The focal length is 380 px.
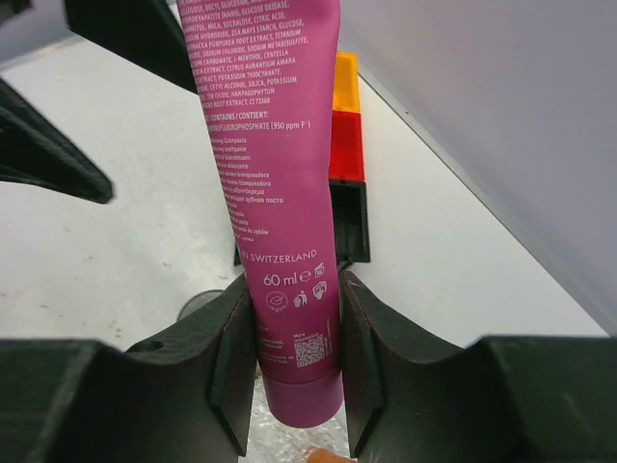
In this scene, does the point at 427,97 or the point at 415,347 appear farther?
the point at 427,97

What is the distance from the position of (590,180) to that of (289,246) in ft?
1.995

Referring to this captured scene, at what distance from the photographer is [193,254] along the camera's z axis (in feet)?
1.773

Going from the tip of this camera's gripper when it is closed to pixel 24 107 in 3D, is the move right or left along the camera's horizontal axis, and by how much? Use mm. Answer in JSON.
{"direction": "left", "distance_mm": 87}

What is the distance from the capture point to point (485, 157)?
65.7cm

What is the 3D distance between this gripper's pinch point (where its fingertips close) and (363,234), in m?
0.377

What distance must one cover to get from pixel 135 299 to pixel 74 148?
0.418 meters

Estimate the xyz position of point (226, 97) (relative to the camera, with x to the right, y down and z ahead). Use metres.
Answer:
(-0.019, -0.031, 0.090)

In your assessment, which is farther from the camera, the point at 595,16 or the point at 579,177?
the point at 579,177

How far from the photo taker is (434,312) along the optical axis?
581mm

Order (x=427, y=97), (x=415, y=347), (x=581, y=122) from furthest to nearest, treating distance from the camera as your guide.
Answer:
1. (x=427, y=97)
2. (x=581, y=122)
3. (x=415, y=347)

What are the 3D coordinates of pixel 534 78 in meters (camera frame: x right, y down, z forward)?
(0.316, -0.210, 0.520)

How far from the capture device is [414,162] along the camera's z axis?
67.4cm

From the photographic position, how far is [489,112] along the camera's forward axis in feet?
1.977

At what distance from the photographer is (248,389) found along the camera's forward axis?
11.0 centimetres

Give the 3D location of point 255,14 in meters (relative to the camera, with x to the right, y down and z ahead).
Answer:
(-0.011, -0.048, 0.084)

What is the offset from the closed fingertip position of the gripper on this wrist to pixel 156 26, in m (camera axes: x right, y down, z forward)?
(-0.066, -0.112, 0.023)

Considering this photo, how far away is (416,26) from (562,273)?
48.7 cm

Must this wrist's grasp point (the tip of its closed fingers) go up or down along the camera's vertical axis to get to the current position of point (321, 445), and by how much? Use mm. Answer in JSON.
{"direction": "down", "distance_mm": 257}

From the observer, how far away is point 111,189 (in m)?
0.142

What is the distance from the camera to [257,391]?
49.4 cm

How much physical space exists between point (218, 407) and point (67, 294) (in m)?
0.514

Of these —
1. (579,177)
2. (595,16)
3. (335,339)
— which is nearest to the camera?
(335,339)

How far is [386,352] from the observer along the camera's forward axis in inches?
2.72

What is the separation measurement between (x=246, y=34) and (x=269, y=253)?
5.3 cm

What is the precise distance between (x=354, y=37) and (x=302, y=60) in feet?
2.413

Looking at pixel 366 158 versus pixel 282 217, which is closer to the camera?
pixel 282 217
